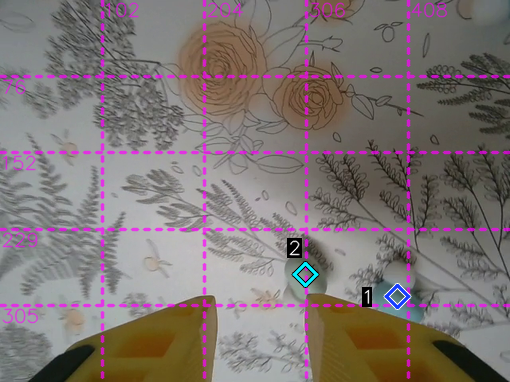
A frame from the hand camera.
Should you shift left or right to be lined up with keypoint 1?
Right
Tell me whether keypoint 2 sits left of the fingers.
Nope
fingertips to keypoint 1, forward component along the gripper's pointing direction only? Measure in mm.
~27 millimetres
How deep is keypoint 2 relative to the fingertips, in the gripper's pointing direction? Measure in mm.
~35 millimetres
